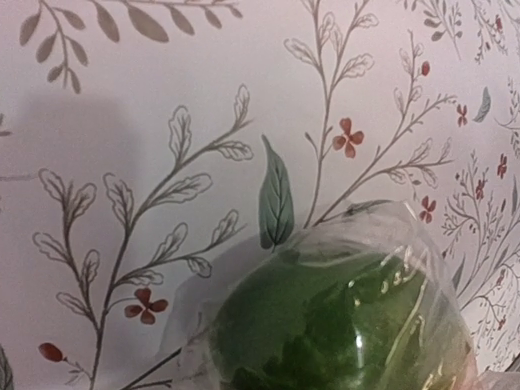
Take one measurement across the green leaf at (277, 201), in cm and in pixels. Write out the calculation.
Real size ≈ 3.0 cm
Edges: (277, 153), (277, 245)
Size in the image = 245 − 153 = 92 px
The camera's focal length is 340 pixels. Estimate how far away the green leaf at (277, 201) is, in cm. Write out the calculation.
Depth = focal length × real size ÷ size in the image = 340 × 3.0 ÷ 92 = 11.1 cm
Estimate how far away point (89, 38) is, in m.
0.071
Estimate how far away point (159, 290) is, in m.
0.098
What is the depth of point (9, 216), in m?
0.074
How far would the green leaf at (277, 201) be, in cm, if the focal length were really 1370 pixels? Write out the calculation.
Depth = focal length × real size ÷ size in the image = 1370 × 3.0 ÷ 92 = 44.7 cm
